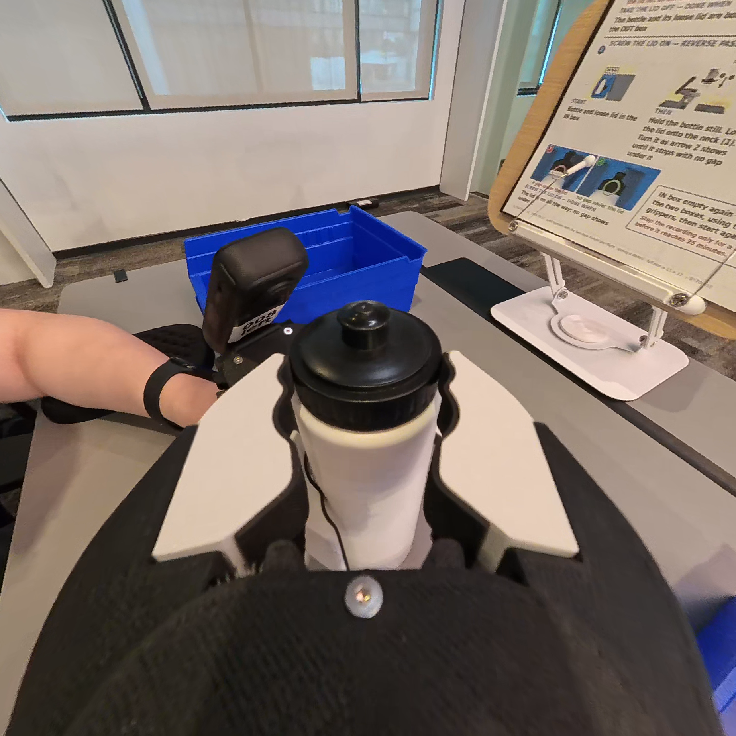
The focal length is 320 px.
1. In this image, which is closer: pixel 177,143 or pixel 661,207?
Pixel 661,207 is the nearer one.
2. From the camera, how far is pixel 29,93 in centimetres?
Looks like 182.0cm.
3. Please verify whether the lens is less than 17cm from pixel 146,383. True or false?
false
